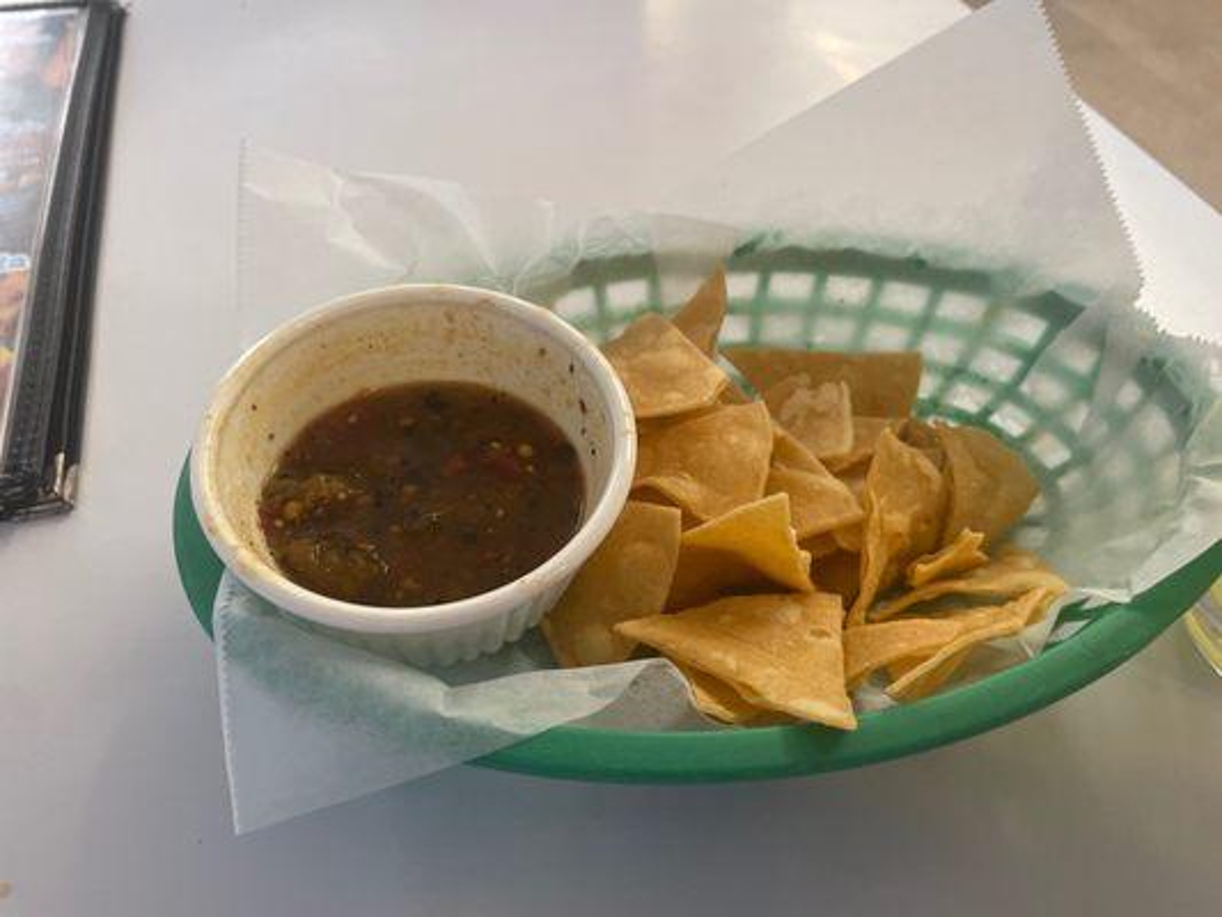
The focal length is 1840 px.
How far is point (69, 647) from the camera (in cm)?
37.2
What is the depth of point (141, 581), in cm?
38.5
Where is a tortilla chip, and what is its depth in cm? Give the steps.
Position in the image: (762, 652)
Endpoints: (620, 624), (842, 672)
Apparent size = √((842 − 620)² + (672 − 624)²) = 227 px
Physical size ≈ 4.2 cm
Distance from the camera = focal length × physical size / apparent size = 1840 × 4.2 / 227 = 34.0 cm
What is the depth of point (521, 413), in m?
0.381
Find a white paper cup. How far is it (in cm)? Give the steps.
Position in the image: (397, 358)
Endpoints: (191, 468), (631, 418)
Apparent size = √((631 − 191)² + (468 − 418)²) = 443 px
Physical size ≈ 8.8 cm
Distance from the camera = focal length × physical size / apparent size = 1840 × 8.8 / 443 = 36.6 cm
